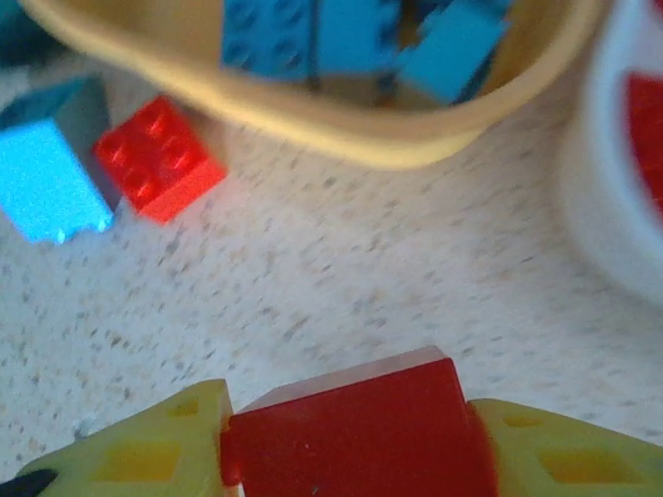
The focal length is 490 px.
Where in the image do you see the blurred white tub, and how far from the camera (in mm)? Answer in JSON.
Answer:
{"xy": [616, 217], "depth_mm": 107}

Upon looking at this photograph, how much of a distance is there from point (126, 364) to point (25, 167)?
0.244 ft

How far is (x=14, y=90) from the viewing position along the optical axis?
0.656 ft

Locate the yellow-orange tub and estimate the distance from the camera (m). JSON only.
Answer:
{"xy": [353, 140], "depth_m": 0.114}

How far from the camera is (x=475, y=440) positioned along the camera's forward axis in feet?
0.238

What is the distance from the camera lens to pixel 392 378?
0.249ft

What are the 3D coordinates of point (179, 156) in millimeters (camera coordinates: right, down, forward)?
(-50, -30, 163)

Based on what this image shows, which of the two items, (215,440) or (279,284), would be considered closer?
(215,440)

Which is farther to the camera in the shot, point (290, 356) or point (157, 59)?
point (290, 356)

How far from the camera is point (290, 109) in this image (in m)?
0.113

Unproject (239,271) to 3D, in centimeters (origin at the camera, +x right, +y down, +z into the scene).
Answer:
(-3.3, 0.8, 17.9)

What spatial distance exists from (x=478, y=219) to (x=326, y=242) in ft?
0.181

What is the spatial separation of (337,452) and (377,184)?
0.385 feet

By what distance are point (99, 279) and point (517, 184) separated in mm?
157

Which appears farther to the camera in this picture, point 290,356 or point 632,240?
point 290,356

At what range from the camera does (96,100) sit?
7.31 inches

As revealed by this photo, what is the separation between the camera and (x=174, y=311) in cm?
18.0

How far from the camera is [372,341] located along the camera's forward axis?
170mm

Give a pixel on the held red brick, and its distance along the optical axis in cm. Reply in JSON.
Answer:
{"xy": [360, 443], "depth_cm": 7.5}

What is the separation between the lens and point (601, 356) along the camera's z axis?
0.528ft
